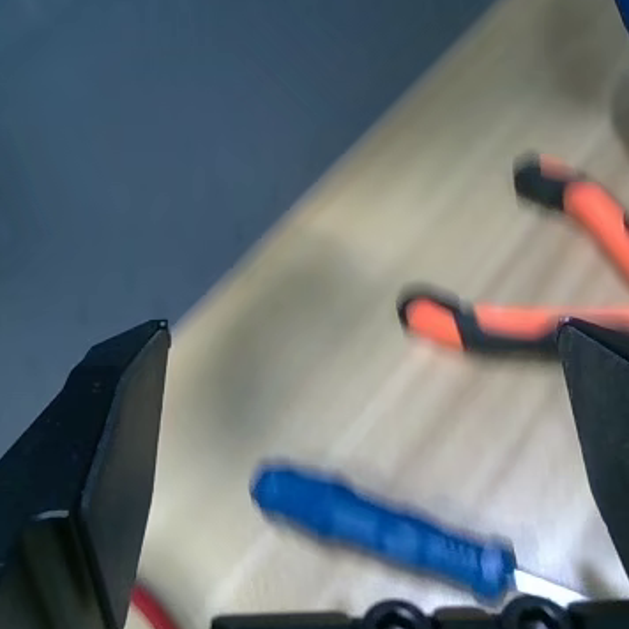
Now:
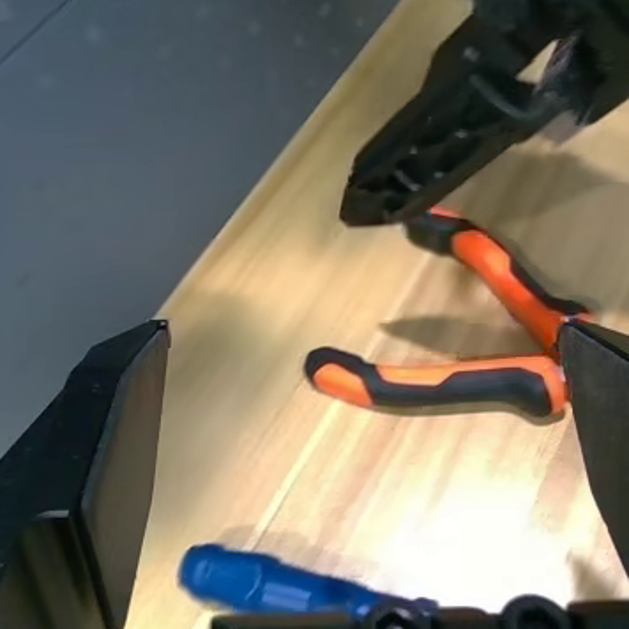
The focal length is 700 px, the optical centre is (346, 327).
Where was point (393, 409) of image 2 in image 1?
[484, 352]
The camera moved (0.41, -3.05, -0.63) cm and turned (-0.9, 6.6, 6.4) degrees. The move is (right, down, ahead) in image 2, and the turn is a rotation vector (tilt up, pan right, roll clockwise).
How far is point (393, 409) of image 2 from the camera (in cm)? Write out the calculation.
In image 1: (484, 352)
Lens distortion: small
Without the rotation = (484, 352) rotated by (0.9, -6.6, -6.4) degrees = (403, 330)
Parallax in y = 330 - 409 = -79 px
Pixels from centre = 330 - 327 = 3 px
Depth = (focal length * move down - pixels from centre * move ahead) / parallax = (700 * (-3.05) - 3 * (-0.63)) / (-79) = (-2135 - (-1.89)) / (-79) = -2133.11 / (-79) = 27.0 cm
